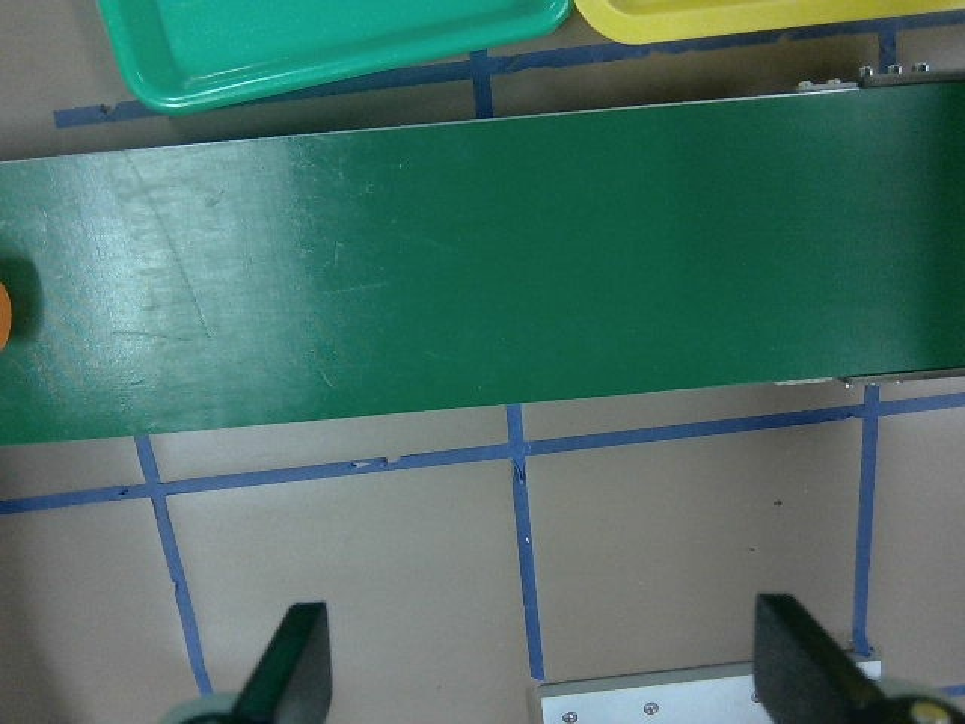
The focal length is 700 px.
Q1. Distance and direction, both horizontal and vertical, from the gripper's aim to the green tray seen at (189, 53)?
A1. Left 181 mm, up 205 mm

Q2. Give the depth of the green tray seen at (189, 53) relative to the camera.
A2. 396 mm

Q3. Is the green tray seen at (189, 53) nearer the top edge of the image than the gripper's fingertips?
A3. Yes

